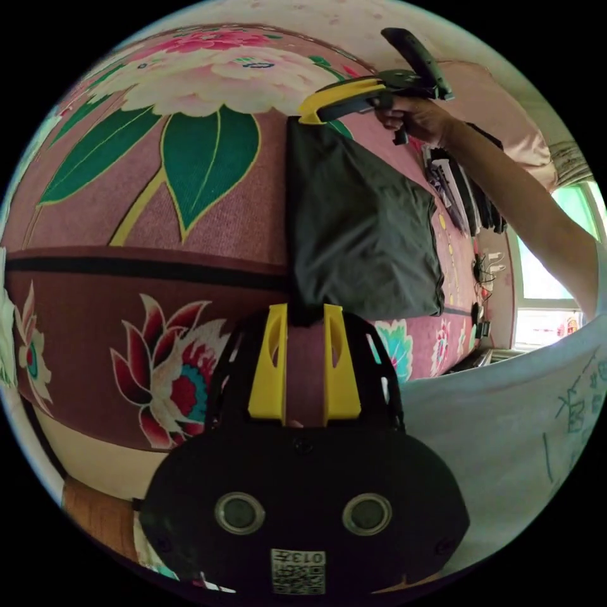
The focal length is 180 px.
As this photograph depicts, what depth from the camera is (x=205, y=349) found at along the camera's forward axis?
0.531ft

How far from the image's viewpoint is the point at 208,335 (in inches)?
6.44

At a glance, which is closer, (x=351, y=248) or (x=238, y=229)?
(x=238, y=229)

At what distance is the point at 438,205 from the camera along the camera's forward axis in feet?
1.596

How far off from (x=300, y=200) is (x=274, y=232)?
54 mm

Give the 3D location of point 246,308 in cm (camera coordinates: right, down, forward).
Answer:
(-6.2, 0.0, 18.2)

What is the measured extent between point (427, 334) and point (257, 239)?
17.57 inches

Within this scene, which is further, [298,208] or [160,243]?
[298,208]

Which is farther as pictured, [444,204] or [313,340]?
[444,204]

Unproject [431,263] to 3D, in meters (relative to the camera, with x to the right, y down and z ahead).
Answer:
(0.299, -0.107, 0.354)

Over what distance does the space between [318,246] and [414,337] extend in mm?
305

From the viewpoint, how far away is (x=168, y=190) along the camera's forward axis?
132mm

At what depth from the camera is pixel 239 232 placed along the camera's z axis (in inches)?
6.92

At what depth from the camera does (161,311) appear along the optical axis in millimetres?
140

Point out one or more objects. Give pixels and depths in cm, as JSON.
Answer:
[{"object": "black t-shirt", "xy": [361, 234], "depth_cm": 24.4}]

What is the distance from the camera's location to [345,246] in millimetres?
233

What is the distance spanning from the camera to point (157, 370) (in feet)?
0.446

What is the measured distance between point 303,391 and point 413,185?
1.692 ft
